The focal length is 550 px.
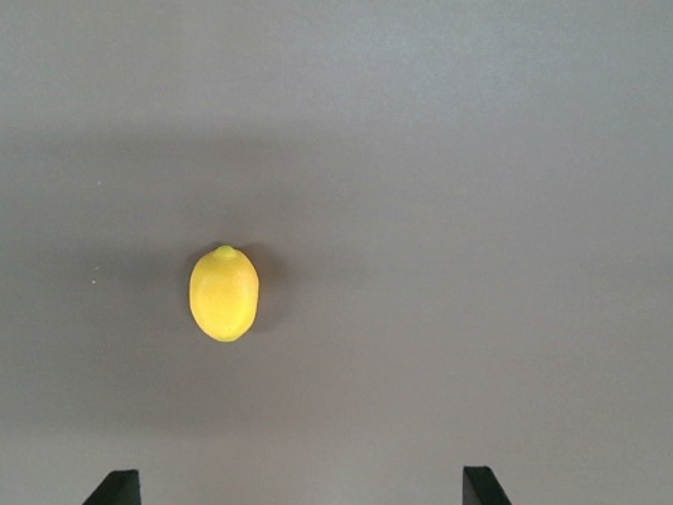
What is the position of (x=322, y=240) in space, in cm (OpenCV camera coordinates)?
(-1.3, -1.1, 52.2)

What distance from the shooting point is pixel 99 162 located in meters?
0.50

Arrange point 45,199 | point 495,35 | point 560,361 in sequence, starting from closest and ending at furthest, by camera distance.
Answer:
point 495,35 < point 45,199 < point 560,361

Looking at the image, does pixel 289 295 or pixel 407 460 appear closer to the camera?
pixel 289 295

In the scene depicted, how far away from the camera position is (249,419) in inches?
22.64

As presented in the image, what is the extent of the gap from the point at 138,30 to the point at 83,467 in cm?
45.5

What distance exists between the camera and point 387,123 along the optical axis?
0.49 metres

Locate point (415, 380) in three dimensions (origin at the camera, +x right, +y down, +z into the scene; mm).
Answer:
(82, 133, 564)

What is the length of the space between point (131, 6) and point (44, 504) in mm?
533

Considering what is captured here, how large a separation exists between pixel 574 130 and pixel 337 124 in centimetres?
21.4

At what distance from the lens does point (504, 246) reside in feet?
1.72

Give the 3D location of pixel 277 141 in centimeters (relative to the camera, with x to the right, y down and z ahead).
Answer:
(-5.3, -9.9, 49.5)

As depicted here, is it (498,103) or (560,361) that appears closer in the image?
(498,103)

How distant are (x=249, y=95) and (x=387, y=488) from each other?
44.1cm

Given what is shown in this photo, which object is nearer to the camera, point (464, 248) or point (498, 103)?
point (498, 103)

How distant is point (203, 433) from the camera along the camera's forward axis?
0.58 metres

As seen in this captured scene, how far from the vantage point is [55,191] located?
50.4 centimetres

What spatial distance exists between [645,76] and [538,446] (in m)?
0.39

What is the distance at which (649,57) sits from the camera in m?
0.48

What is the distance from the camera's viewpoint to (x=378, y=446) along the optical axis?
58.6 cm

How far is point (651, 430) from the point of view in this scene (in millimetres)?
586

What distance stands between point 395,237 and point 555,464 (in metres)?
0.32

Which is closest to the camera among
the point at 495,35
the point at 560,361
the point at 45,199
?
the point at 495,35
